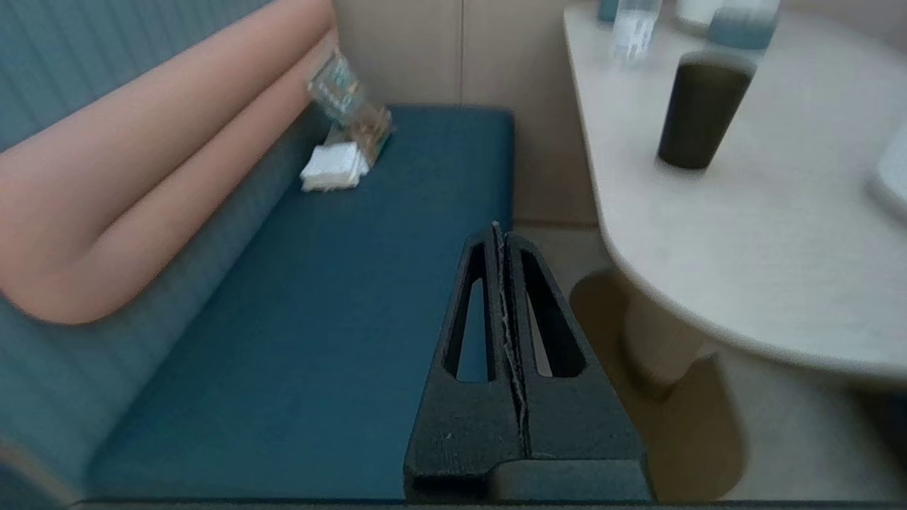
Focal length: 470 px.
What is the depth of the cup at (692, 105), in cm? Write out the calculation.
True size ≈ 7.2 cm
Endpoints: (671, 96), (731, 122)
Apparent size = √((731 − 671)² + (122 − 96)²) = 65 px
Depth = focal length × true size ÷ apparent size = 470 × 7.2 ÷ 65 = 52.1 cm
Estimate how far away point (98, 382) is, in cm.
55.2
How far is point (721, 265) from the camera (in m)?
0.412
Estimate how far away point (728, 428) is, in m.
1.048
